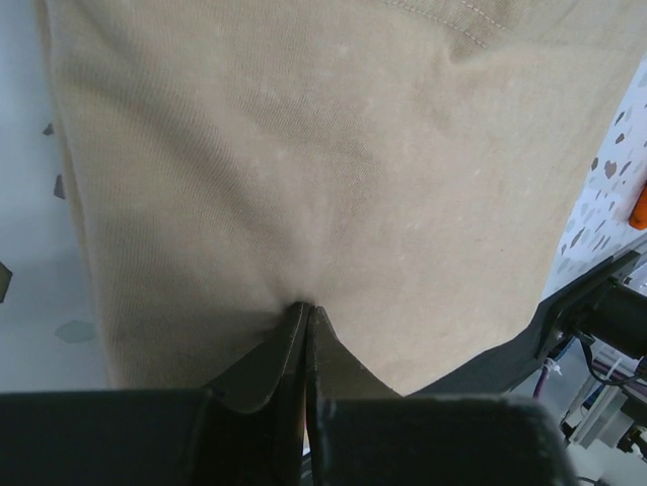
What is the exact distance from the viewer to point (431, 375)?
0.749 ft

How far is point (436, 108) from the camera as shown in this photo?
0.138 m

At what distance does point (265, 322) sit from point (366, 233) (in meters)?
0.049

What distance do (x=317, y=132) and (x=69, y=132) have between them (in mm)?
60

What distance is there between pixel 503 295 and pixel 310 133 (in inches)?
7.13

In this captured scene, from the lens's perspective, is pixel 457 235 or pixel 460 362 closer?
pixel 457 235

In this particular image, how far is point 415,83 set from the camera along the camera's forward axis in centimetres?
12.6

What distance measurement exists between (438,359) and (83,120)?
0.681ft

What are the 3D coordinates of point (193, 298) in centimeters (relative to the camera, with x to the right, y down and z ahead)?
(-3.5, 1.5, 10.7)

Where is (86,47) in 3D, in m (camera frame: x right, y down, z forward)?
(-0.043, -0.035, 0.072)

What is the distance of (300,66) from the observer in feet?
0.327

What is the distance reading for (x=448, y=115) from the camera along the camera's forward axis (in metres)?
0.143

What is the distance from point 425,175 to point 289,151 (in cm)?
6.3

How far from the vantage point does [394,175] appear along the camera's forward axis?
0.139 m

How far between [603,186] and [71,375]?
0.353 metres

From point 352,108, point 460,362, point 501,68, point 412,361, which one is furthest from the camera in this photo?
point 460,362

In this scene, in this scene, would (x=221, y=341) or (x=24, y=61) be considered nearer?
(x=24, y=61)

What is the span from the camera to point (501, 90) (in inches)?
6.11

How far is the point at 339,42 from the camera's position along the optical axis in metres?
0.102

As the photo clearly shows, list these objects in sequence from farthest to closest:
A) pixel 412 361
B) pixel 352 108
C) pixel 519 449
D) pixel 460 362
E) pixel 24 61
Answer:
1. pixel 460 362
2. pixel 412 361
3. pixel 352 108
4. pixel 24 61
5. pixel 519 449

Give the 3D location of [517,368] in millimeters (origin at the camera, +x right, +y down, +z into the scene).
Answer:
(194, 126, 388)

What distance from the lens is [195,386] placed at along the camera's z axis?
0.395ft

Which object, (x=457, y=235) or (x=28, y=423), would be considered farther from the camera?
(x=457, y=235)
